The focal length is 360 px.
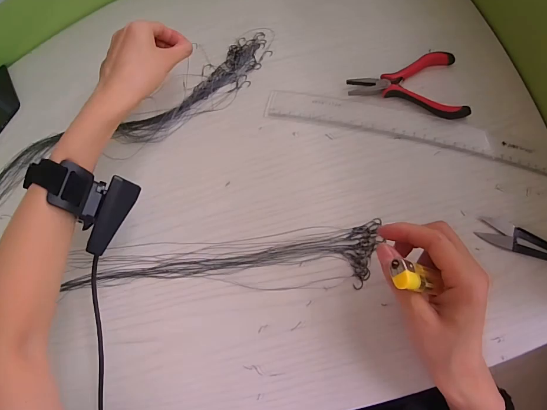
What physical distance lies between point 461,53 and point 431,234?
241 mm

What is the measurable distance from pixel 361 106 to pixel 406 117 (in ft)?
0.14

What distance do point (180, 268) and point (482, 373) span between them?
0.886 ft

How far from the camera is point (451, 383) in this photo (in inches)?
8.16

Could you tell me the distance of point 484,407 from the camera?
20.6 centimetres

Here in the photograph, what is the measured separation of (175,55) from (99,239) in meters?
0.18

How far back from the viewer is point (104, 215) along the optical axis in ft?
0.94

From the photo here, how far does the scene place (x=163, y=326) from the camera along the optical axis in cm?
31.0

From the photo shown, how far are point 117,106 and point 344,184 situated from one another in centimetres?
20.8

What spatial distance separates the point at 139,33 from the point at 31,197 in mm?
164

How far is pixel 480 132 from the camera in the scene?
0.31 m

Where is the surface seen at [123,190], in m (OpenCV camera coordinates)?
(-0.131, -0.015, 0.296)

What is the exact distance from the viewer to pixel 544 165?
28.4 centimetres

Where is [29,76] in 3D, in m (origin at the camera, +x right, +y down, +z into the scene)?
(-0.401, -0.221, 0.466)

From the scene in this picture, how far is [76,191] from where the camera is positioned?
252 mm

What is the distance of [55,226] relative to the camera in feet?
0.80

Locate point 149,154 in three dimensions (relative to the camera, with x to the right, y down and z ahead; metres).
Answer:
(-0.131, -0.056, 0.369)

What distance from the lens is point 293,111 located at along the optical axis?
34.6 cm
